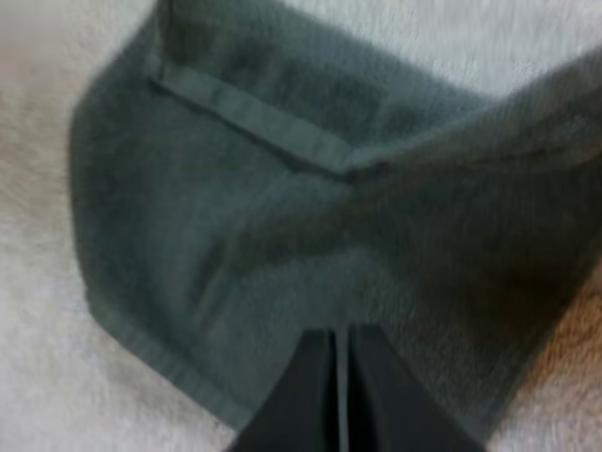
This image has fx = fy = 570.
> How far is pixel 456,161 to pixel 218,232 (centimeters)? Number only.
12.6
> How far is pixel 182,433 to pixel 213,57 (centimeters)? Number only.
20.2
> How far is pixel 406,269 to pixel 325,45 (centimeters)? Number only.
12.3
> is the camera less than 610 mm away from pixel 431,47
Yes
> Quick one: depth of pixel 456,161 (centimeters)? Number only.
26.2
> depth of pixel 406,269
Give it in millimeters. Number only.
264
